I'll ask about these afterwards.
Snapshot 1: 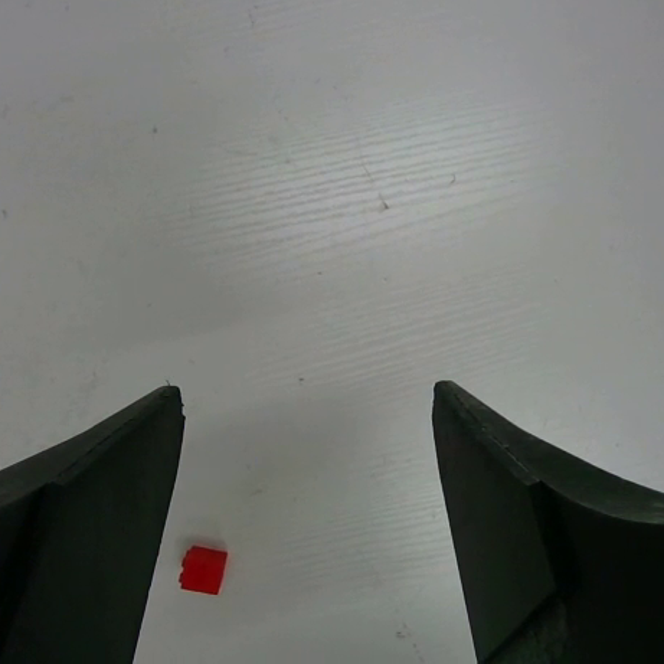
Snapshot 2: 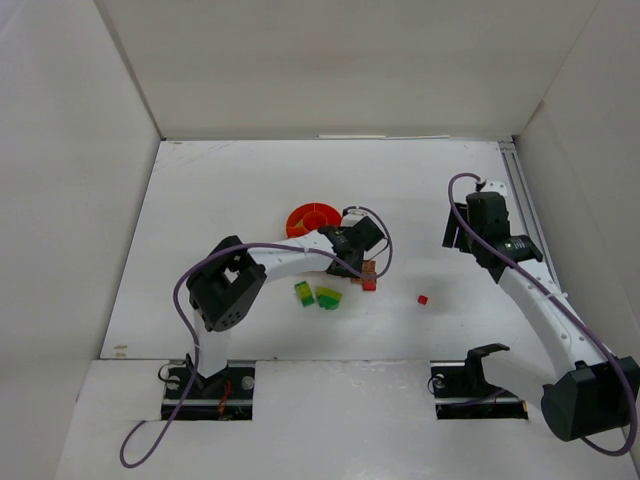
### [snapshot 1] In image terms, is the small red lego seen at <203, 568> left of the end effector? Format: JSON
{"estimate": true}

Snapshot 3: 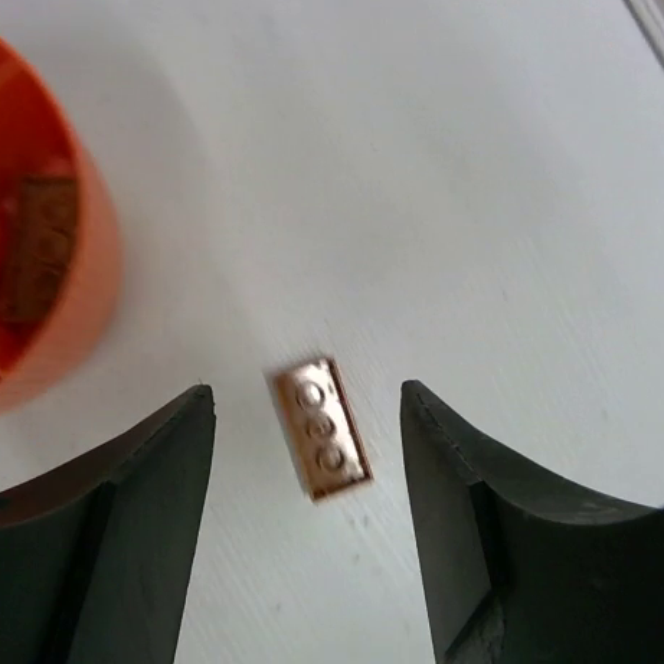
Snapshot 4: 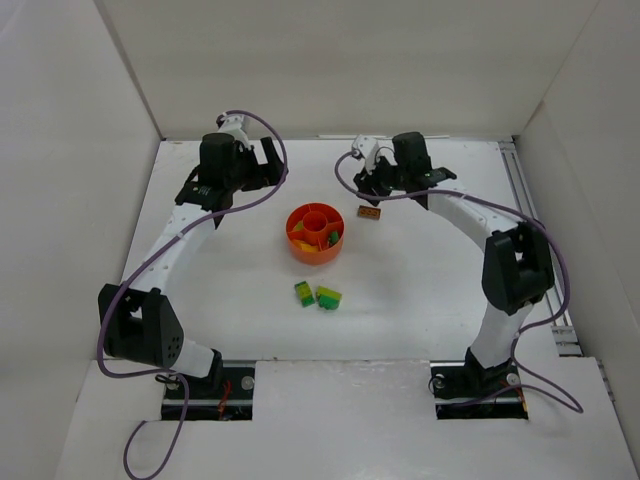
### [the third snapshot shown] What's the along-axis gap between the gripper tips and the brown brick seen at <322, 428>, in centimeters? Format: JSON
{"estimate_cm": 6.2}

